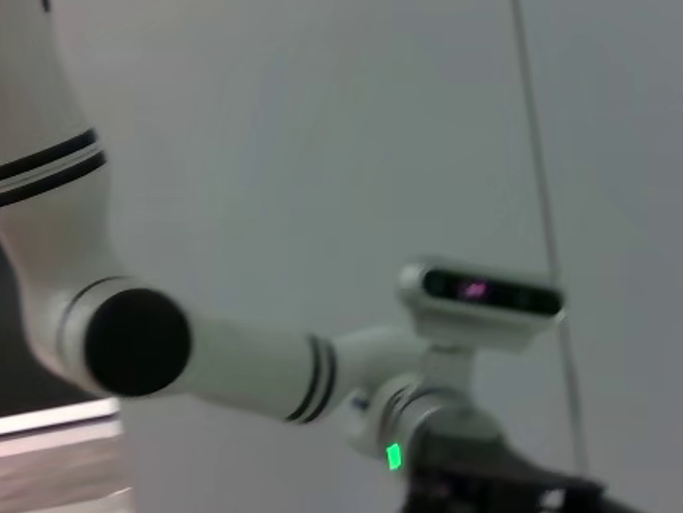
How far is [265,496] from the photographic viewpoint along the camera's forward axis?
0.790 m

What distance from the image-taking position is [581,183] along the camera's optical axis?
783mm

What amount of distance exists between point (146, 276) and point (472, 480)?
376 mm

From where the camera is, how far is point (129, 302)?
0.499 metres

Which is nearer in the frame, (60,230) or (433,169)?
(60,230)

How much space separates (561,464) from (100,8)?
0.522 meters

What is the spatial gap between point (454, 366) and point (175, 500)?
1.001ft

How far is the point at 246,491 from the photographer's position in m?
0.790

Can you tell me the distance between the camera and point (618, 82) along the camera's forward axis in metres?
0.777

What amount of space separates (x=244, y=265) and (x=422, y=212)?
0.494 ft

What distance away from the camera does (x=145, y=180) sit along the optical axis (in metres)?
0.792

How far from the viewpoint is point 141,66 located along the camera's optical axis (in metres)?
0.790

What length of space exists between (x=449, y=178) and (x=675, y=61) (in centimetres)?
20.5

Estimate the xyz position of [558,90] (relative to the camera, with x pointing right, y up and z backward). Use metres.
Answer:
(0.176, 0.135, -0.779)

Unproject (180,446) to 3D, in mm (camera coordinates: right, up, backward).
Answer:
(-129, -153, -789)

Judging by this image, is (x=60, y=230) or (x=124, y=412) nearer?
(x=60, y=230)

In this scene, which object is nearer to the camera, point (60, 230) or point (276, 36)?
point (60, 230)

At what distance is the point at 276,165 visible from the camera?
31.08 inches

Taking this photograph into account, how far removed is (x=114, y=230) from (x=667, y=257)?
1.475ft

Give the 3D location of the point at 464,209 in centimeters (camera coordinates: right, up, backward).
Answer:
(10.0, 3.9, -78.5)

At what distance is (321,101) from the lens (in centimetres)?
78.6
